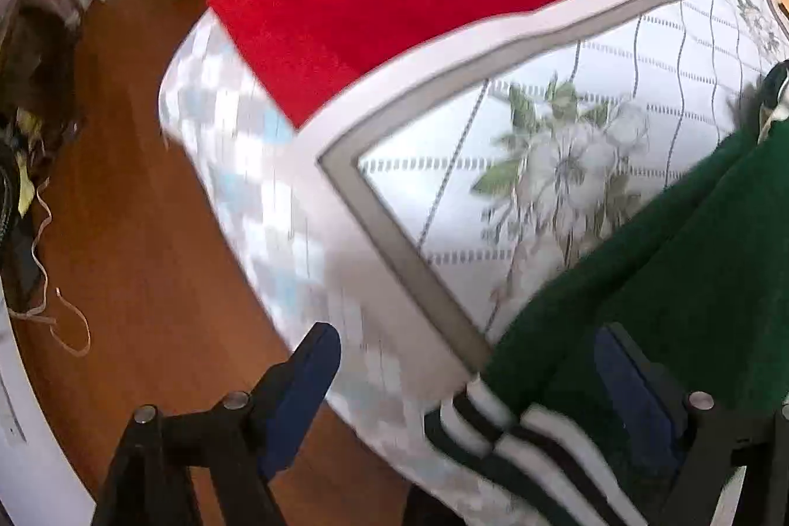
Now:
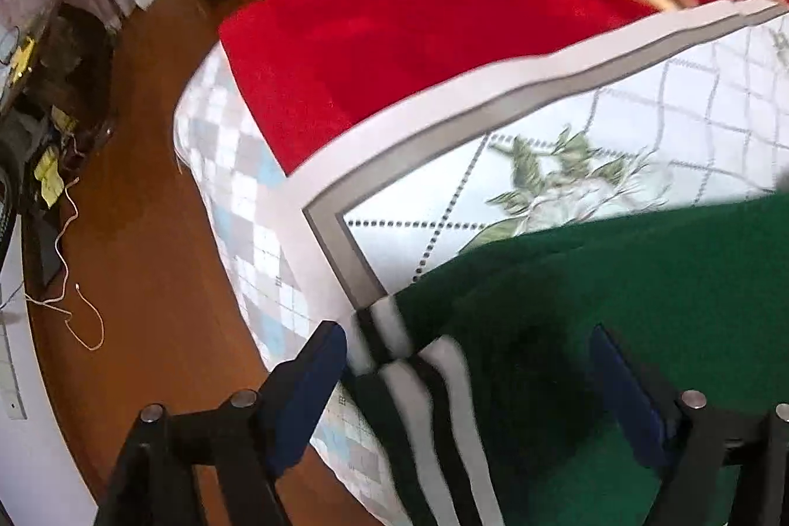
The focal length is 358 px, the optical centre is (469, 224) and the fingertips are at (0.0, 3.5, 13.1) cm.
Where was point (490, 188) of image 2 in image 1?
[493, 130]
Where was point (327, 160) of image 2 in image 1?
[336, 111]
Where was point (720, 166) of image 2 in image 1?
[691, 111]
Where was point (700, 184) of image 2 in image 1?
[674, 128]
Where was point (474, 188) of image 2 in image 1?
[478, 131]
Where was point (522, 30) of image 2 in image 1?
out of view
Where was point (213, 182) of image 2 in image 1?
[212, 148]
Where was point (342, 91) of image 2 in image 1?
[345, 47]
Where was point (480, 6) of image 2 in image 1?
out of view
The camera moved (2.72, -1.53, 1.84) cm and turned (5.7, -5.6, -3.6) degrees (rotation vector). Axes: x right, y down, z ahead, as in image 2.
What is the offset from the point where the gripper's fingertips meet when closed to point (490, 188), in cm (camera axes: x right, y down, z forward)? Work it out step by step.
In image 1: (493, 130)
Lens distortion: small
Without the rotation = (493, 130) rotated by (-5.7, 5.6, 3.6) degrees = (532, 169)
Parallax in x = 532 - 490 = 42 px
Pixels from centre = 532 - 469 = 63 px
Depth = (focal length * move right - pixels from centre * move ahead) / parallax = (358 * 2.72 - 63 * 1.84) / 42 = (973.76 - 115.92) / 42 = 857.84 / 42 = 20.4 cm
Right of the camera = (x - centre x) * depth / focal length = (490 - 469) * 20.4 / 358 = 1.2 cm
Down from the camera = (y - centre y) * depth / focal length = (188 - 224) * 20.4 / 358 = -2.1 cm
Offset = (right, down, depth) - fingertips = (1.2, -2.1, 20.4) - (0.0, 3.5, 13.1) = (1.2, -5.6, 7.3) cm
Would closing now pinch that exact spot? no
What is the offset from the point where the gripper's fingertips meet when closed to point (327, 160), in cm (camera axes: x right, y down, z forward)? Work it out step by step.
In image 1: (336, 111)
Lens distortion: small
Without the rotation = (336, 111) rotated by (-5.7, 5.6, 3.6) degrees = (383, 145)
Parallax in x = 383 - 327 = 56 px
Pixels from centre = 383 - 469 = -86 px
Depth = (focal length * move right - pixels from centre * move ahead) / parallax = (358 * 2.72 - (-86) * 1.84) / 56 = (973.76 - (-158.24)) / 56 = 1132 / 56 = 20.2 cm
Right of the camera: about -8.6 cm
Down from the camera: about -3.9 cm
Offset = (right, down, depth) - fingertips = (-8.6, -3.9, 20.2) - (0.0, 3.5, 13.1) = (-8.6, -7.4, 7.1) cm
Would closing now pinch that exact spot? no
